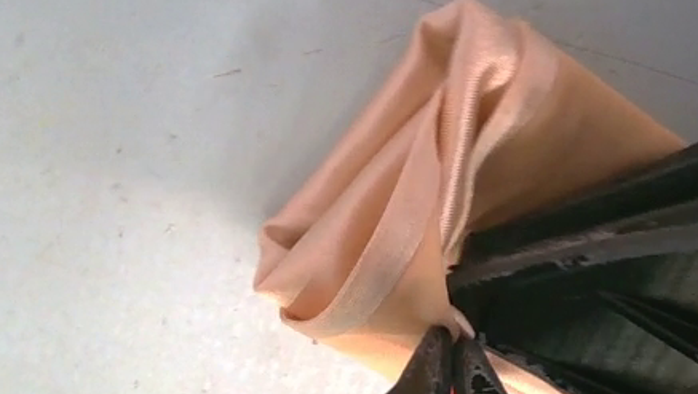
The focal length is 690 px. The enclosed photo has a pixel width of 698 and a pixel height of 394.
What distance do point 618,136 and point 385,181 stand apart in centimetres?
5.4

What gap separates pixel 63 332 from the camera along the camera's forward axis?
0.562 ft

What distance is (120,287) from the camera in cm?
16.9

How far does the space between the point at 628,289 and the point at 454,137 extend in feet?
0.15

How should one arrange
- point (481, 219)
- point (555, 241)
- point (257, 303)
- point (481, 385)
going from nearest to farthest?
point (481, 385) < point (555, 241) < point (481, 219) < point (257, 303)

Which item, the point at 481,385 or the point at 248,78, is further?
the point at 248,78

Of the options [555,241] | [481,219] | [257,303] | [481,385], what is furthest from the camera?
[257,303]

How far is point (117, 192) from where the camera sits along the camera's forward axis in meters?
0.16

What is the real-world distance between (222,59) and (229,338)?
0.07 metres

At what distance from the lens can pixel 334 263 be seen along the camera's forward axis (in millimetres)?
154

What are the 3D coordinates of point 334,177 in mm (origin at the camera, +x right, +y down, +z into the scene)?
(-3, -4, 158)

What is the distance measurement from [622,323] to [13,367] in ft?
0.46

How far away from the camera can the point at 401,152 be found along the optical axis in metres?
0.15

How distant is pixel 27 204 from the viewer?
161 mm

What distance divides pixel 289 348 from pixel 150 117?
6.4 centimetres

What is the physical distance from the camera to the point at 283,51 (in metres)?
0.15

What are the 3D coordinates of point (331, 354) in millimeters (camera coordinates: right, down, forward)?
(-4, 41, 177)

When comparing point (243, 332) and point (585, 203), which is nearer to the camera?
point (585, 203)

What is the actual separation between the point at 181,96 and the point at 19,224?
46mm

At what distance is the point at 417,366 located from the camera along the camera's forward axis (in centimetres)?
12.0

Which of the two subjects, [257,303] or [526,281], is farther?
[257,303]

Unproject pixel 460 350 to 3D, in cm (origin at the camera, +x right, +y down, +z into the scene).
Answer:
(2.2, 3.0, 12.9)

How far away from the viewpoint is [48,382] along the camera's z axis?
0.574 feet
